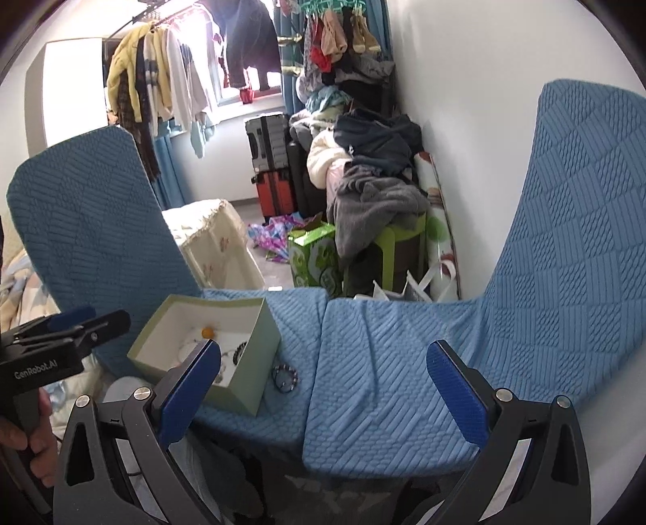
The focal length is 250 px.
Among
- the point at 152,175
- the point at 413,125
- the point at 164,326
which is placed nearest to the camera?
the point at 164,326

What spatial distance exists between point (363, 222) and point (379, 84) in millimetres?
1105

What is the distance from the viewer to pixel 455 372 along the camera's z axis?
0.261 feet

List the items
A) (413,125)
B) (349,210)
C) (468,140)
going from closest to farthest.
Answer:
(468,140) < (349,210) < (413,125)

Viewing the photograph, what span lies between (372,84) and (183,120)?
3.641 feet

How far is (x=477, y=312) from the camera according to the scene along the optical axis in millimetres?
468

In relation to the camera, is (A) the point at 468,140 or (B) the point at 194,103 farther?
(B) the point at 194,103

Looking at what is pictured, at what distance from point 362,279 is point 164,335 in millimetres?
802

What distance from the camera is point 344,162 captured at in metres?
1.01

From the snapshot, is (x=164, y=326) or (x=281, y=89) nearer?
(x=164, y=326)

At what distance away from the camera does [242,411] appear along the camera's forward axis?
0.33 meters

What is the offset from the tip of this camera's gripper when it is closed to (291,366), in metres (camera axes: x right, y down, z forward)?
(-0.053, 0.135, 0.285)

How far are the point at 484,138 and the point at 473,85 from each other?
0.17 metres

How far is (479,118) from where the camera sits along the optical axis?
48.1cm

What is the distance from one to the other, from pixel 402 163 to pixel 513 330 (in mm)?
711

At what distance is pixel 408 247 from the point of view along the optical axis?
2.712 ft

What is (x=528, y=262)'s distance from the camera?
1.046 feet

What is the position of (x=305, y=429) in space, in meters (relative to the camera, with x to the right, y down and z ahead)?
(-0.022, 0.240, 0.315)

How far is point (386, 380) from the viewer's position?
375mm

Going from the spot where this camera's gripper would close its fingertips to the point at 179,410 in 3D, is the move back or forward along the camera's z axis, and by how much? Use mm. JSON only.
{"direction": "back", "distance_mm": 61}

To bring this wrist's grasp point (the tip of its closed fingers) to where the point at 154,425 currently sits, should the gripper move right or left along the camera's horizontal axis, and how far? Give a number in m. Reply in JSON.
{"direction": "left", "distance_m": 0.056}

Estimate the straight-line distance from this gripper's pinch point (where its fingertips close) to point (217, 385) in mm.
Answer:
232

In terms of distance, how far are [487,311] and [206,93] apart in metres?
1.74

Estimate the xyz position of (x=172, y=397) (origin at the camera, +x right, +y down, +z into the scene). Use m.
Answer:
(-0.051, 0.044, 0.065)

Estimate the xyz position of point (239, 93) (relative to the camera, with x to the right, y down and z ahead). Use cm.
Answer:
(-65.5, -141.7, 154.1)

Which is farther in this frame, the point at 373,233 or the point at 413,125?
the point at 413,125

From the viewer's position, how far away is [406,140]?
942 millimetres
